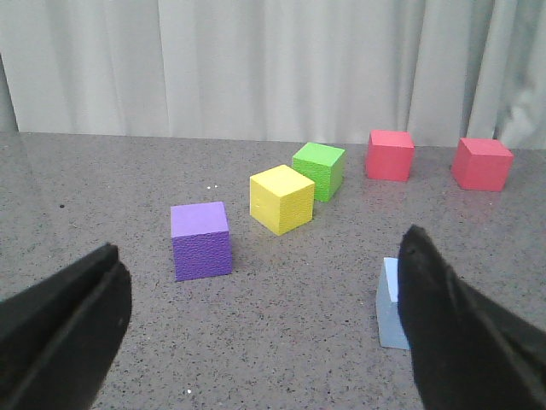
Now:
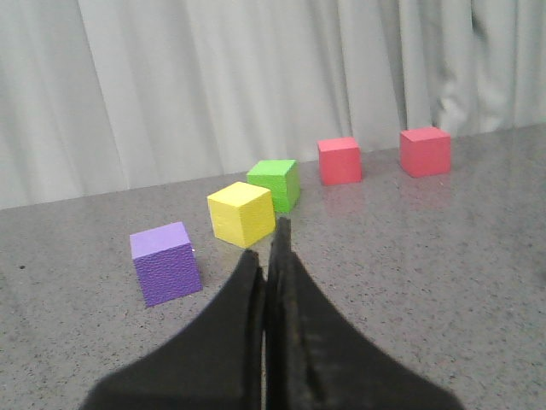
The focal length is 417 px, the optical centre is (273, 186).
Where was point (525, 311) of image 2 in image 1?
out of view
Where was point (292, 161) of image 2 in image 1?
[341, 151]
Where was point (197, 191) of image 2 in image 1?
[238, 156]
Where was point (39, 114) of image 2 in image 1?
[94, 46]
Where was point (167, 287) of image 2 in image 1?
[199, 267]
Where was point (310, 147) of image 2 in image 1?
[360, 129]
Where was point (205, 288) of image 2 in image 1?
[234, 272]
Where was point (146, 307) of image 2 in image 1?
[176, 280]
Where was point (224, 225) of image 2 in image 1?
[262, 207]
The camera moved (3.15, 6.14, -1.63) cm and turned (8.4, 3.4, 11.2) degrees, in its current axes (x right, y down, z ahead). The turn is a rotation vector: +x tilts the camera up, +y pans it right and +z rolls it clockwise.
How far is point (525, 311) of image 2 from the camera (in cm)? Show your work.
Match in image 1: out of view, so can't triangulate
Depth by eye ~ 37.0 cm
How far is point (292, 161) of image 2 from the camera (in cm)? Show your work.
Match in image 1: (341, 151)
Lens distortion: small
Corrected for the turn = (341, 151) rotated by (-8.4, -3.4, -11.2) degrees = (314, 202)
Shift in y = 202 - 161 = 41 px
Pixels from centre = 202 - 186 = 16 px
Depth = (focal length * move down - pixels from centre * move ahead) / shift = (417 * 6.14 - 16 * (-1.63)) / 41 = (2560.38 - (-26.08)) / 41 = 2586.46 / 41 = 63.1 cm
